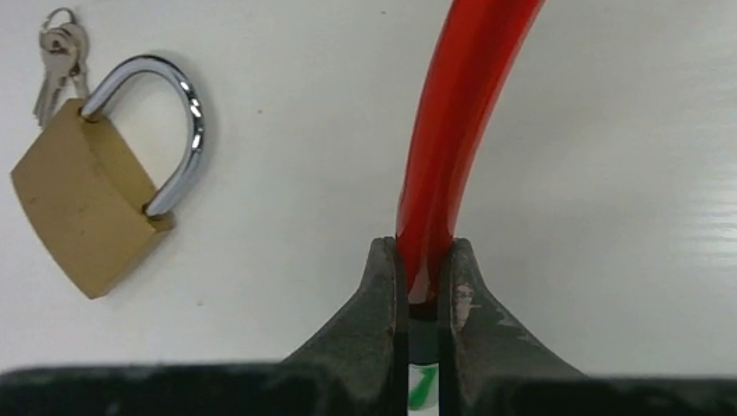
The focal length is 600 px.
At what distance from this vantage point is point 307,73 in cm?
21.0

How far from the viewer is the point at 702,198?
158 mm

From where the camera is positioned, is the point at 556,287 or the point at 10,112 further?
the point at 10,112

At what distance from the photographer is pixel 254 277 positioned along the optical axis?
237mm

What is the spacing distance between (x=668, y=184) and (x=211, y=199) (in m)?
0.165

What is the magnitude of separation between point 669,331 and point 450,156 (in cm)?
10.7

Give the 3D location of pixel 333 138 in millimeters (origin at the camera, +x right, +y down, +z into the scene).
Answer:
(-11, -24, 210)

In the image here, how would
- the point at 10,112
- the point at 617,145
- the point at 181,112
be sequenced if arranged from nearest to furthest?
the point at 617,145 → the point at 181,112 → the point at 10,112

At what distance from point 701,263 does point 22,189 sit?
26.0cm

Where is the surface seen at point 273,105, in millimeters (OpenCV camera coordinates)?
(-33, -37, 219)

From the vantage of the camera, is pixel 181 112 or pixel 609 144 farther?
pixel 181 112

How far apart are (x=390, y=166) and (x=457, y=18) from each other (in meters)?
0.115

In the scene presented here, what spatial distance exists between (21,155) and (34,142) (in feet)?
0.108

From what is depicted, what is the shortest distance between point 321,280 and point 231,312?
0.148 ft

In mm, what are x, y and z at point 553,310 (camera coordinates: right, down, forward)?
(58, 32, 184)

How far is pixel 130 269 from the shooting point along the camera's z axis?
0.879ft

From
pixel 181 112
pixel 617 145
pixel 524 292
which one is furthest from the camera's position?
pixel 181 112

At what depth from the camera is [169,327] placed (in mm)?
263

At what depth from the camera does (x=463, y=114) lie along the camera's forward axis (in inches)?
3.83

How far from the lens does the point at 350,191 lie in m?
0.210

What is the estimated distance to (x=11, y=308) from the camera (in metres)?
0.312

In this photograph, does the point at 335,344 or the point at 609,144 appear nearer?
the point at 335,344

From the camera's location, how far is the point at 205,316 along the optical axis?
0.252 metres
